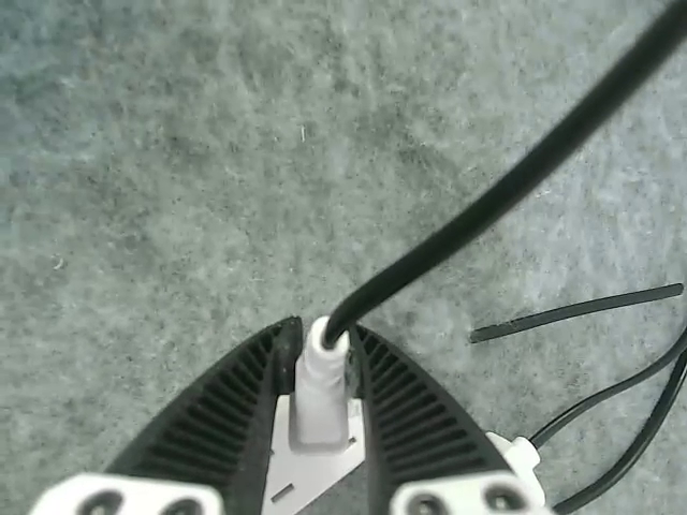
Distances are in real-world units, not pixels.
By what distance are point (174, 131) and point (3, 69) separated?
44 millimetres

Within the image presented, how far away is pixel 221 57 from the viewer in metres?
0.14

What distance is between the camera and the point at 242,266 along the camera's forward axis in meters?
0.15

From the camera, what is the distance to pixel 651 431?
20.4cm

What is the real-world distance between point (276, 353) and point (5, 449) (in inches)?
3.16

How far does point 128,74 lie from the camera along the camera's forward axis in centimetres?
13.5

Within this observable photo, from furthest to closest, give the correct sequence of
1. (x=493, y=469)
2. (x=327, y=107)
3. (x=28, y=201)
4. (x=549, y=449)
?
1. (x=549, y=449)
2. (x=327, y=107)
3. (x=28, y=201)
4. (x=493, y=469)

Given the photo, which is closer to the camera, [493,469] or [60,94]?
[493,469]

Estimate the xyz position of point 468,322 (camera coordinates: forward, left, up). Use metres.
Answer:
(0.174, -0.041, -0.023)

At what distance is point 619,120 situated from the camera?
193mm

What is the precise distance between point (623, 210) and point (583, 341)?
55 millimetres

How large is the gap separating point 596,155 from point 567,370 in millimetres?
85

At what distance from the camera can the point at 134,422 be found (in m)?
0.14

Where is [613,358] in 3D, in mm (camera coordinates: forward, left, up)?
(197, -105, -41)

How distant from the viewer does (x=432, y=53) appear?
0.540ft

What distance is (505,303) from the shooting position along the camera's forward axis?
0.586 ft

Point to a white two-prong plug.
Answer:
(320,388)

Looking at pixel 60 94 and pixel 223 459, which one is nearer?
pixel 223 459
